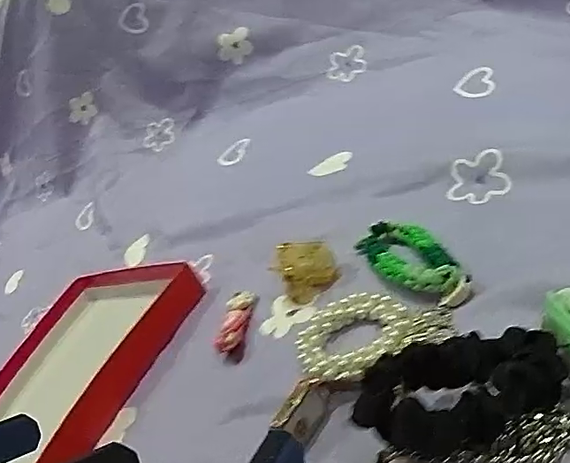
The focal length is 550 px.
- Compute the depth of the white floor at (72, 350) in camera coordinates.
- 47.9 cm
- What is the distance between the camera and the point at (427, 309)?
- 27.8 cm
- Measure the point at (338, 398) to the white floor at (72, 350), straight line.
- 31.7 cm
- How far is the point at (364, 307) from where the picture was taken?
- 29.4 cm
- How far apart are the point at (239, 322) and the point at (325, 264) in real space, point to point?
- 6.8 cm
- I want to know how far the point at (239, 322) is from the camera.
- 34.9 cm
- how far the point at (364, 307) from the point at (271, 346)
- 6.6 cm
- Give me the depth of the point at (179, 166).
- 60.8 cm
